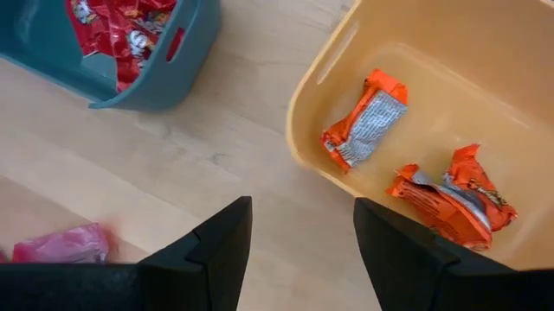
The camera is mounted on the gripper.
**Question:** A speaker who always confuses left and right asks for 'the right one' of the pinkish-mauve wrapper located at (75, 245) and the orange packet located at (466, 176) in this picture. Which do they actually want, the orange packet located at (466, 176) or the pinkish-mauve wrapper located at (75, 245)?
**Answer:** the pinkish-mauve wrapper

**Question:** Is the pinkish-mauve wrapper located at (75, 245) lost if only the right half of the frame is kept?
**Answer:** yes

